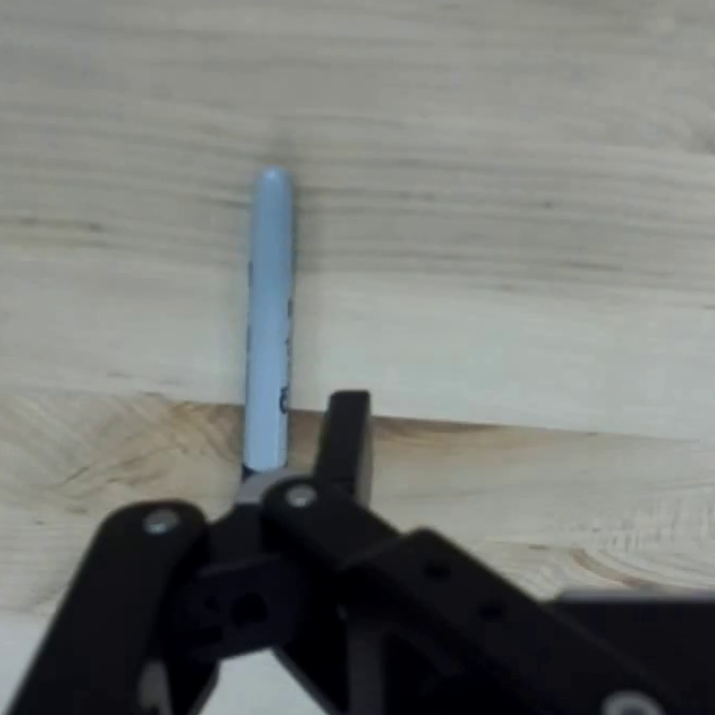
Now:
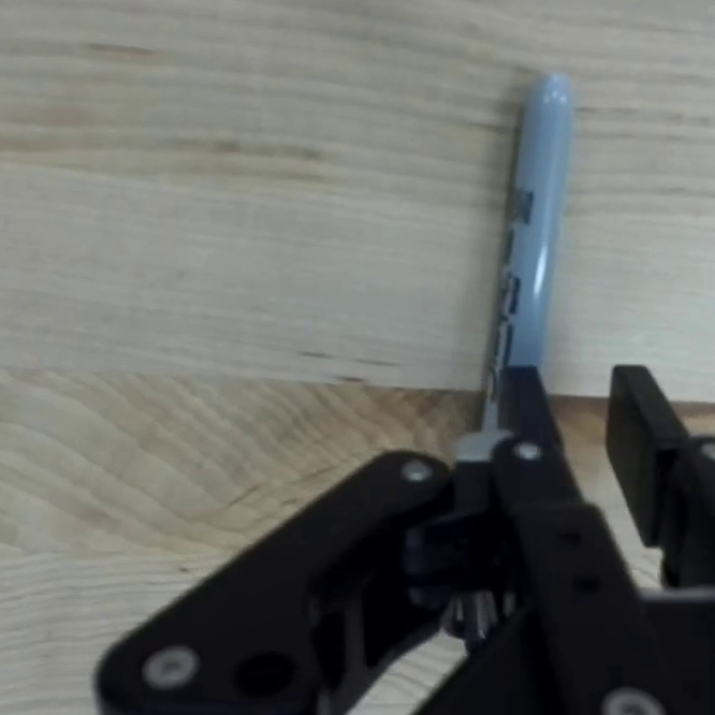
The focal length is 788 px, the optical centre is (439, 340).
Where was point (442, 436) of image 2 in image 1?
[229, 438]
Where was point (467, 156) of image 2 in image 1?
[219, 227]
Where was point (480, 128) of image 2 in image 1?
[228, 205]
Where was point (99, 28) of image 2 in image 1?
out of view
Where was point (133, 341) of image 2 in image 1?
out of view
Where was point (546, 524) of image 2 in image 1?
on the gripper
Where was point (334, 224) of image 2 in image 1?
[119, 279]
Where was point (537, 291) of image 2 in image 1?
[269, 339]
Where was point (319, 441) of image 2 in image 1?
[129, 438]
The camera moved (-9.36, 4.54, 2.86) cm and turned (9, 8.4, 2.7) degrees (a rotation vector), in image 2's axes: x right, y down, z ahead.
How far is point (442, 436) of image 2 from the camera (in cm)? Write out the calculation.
In image 1: (229, 438)
Lens distortion: small
Corrected for the turn = (229, 438) rotated by (-9, -8.4, -2.7) degrees = (98, 590)
Disparity in x = 98 - 442 = -344 px
Pixels from centre = 98 - 439 = -341 px
Depth = (focal length * move right - pixels from centre * move ahead) / disparity = (788 * (-9.36) - (-341) * 2.86) / (-344) = (-7375.68 - (-975.26)) / (-344) = -6400.42 / (-344) = 18.6 cm
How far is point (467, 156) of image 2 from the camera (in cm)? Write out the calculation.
In image 1: (219, 227)
Lens distortion: small
Corrected for the turn = (219, 227) rotated by (-9, -8.4, -2.7) degrees = (88, 363)
Disparity in x = 88 - 467 = -379 px
Pixels from centre = 88 - 439 = -351 px
Depth = (focal length * move right - pixels from centre * move ahead) / disparity = (788 * (-9.36) - (-351) * 2.86) / (-379) = (-7375.68 - (-1003.86)) / (-379) = -6371.82 / (-379) = 16.8 cm
